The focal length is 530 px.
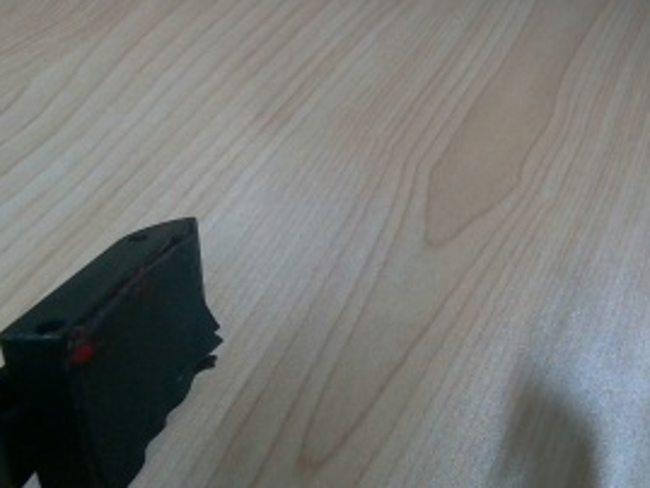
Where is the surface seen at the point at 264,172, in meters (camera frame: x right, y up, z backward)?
(-0.016, 0.019, -0.145)

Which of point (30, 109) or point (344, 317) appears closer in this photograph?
point (344, 317)

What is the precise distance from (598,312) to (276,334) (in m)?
0.07

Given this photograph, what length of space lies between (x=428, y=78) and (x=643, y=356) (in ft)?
0.33

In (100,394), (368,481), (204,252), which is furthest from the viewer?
(204,252)

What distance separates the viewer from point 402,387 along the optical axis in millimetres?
111

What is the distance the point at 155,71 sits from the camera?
0.550 feet

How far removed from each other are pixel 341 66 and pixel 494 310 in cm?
9.3

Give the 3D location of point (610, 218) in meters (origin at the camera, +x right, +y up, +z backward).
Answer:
(0.076, 0.007, -0.132)

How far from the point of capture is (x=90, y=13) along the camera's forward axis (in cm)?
18.5

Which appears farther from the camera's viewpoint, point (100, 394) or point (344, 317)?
point (344, 317)

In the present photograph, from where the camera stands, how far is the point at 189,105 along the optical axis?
16.0 cm

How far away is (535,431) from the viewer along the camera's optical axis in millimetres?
105

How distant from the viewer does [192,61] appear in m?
0.17

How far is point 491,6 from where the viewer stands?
18.3 cm

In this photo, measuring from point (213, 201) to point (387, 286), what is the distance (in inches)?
2.00

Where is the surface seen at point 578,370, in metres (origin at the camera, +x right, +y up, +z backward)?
(0.056, -0.028, -0.111)

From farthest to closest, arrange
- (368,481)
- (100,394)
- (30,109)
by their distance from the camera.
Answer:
(30,109), (368,481), (100,394)

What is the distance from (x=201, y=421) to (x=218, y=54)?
0.378 feet

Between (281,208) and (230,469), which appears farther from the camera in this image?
(281,208)

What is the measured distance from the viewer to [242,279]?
0.417 ft

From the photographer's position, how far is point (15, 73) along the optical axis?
16.9 centimetres

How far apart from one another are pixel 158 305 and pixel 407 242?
0.07 meters
